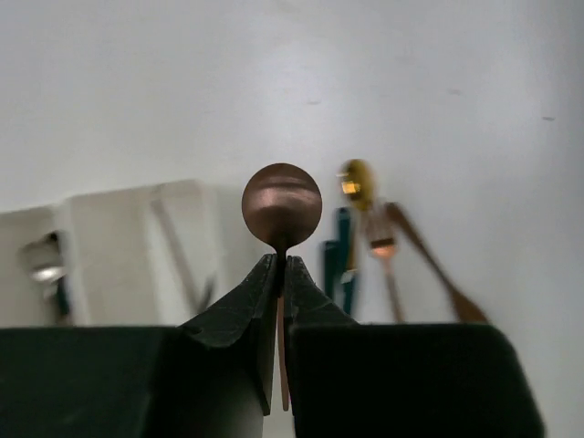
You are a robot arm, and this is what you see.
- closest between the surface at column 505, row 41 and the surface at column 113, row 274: the surface at column 505, row 41
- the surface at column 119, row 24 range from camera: 37 centimetres
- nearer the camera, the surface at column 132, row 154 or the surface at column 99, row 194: the surface at column 99, row 194
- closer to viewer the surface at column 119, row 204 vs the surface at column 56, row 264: the surface at column 119, row 204
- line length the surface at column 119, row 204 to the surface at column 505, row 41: 38 centimetres
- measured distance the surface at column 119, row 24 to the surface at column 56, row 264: 28 centimetres
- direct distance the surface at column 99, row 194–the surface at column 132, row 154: 9 centimetres
